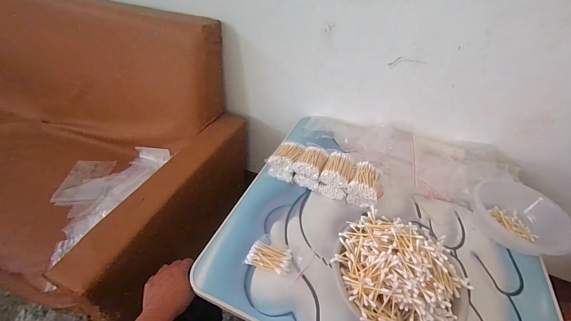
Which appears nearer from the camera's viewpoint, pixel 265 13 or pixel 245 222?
pixel 245 222

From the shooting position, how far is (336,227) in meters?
0.525

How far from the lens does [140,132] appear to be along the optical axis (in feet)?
3.760

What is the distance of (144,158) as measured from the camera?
939mm

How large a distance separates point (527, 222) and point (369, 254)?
15.99 inches

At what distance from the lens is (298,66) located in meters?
0.756

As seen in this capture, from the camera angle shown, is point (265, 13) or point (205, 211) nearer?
point (265, 13)

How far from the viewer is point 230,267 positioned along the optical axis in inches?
17.95

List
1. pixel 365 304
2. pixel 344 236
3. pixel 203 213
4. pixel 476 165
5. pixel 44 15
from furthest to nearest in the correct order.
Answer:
pixel 44 15
pixel 203 213
pixel 476 165
pixel 344 236
pixel 365 304

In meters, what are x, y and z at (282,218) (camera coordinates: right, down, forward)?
(-0.007, 0.120, 0.533)

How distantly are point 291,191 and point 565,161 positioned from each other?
2.181 feet

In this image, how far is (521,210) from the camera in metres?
0.564

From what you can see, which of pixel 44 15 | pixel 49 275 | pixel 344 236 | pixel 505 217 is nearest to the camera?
pixel 344 236

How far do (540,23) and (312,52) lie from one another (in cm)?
47.2

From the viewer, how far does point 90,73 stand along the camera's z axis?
3.335ft

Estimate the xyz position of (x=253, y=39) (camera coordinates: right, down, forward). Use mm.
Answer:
(-93, -352, 751)

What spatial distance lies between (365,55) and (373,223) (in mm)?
445

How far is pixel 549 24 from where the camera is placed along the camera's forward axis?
50.3 centimetres

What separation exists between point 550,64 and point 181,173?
0.888 m

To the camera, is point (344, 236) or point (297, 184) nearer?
point (344, 236)

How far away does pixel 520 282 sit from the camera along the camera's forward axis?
18.22 inches

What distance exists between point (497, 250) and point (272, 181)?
1.545ft

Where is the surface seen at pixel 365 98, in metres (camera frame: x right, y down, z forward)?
(0.224, -0.174, 0.726)
